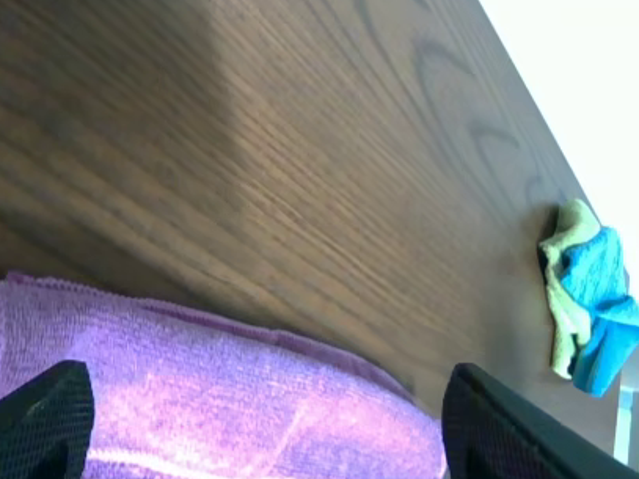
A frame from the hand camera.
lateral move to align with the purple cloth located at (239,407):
0.8 cm left.
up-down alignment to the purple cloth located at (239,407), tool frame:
8.9 cm down.
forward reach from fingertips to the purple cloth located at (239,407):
7.6 cm.
